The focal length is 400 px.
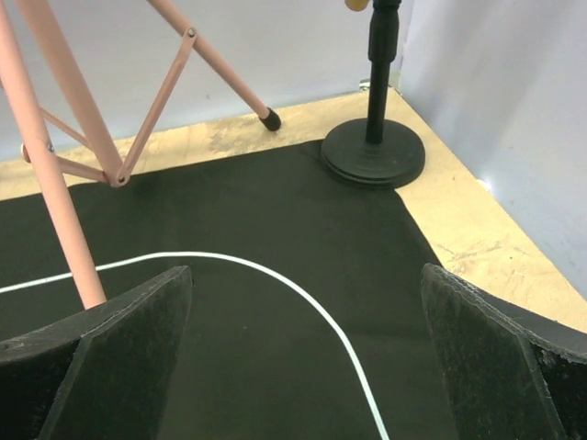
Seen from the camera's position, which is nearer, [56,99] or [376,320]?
[376,320]

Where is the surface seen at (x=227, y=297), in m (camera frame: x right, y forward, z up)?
(-0.052, 0.316, -0.061)

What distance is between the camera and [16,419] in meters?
0.062

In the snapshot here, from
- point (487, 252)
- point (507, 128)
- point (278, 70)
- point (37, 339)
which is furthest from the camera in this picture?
point (278, 70)

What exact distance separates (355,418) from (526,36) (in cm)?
33.4

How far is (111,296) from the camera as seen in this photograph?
1.060 ft

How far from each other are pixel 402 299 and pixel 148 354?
0.758ft

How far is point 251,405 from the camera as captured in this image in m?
0.257

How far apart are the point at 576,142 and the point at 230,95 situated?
37.8cm

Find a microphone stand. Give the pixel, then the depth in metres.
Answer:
(373,152), 0.406 metres

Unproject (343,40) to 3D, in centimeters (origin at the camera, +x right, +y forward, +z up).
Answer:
(6.2, 50.0, 22.4)

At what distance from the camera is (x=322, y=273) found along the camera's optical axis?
1.072 feet

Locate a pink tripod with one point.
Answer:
[49,138]

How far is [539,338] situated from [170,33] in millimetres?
475

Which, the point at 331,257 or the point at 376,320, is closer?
the point at 376,320

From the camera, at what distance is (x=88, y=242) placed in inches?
14.40

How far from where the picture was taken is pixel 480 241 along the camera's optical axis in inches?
13.38

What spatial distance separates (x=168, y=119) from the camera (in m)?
0.502

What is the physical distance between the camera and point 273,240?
1.166 feet
